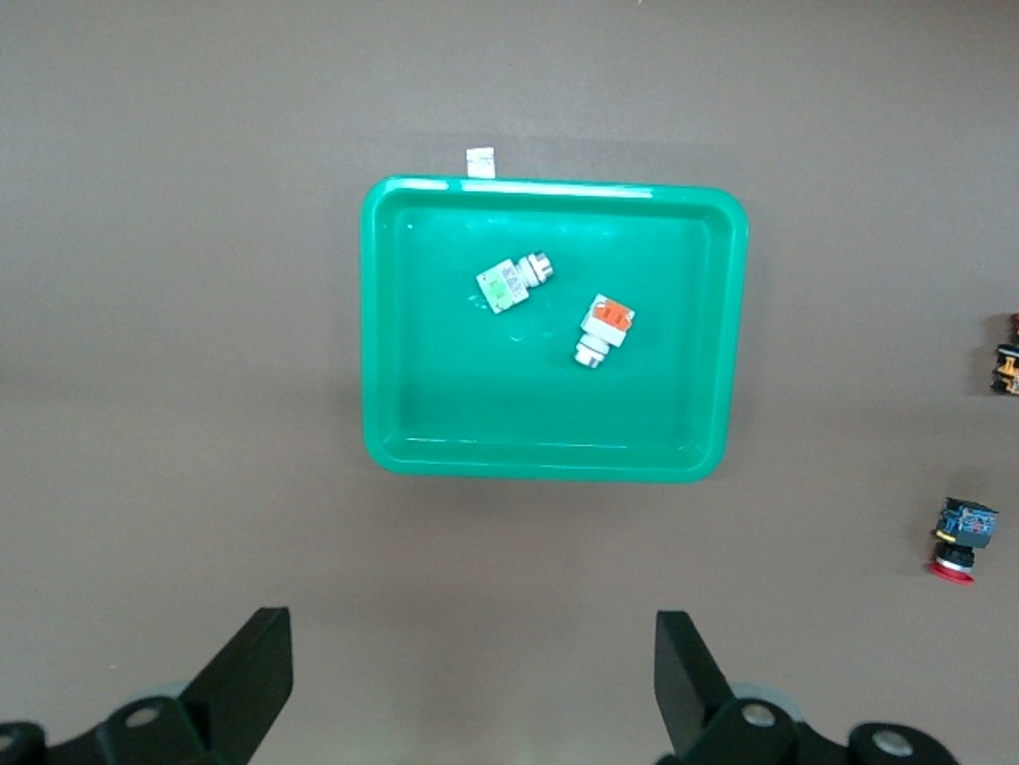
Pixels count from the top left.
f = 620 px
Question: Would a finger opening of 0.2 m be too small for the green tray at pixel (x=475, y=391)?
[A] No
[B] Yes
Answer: B

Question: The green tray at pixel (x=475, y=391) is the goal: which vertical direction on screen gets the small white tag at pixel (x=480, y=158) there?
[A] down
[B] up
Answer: A

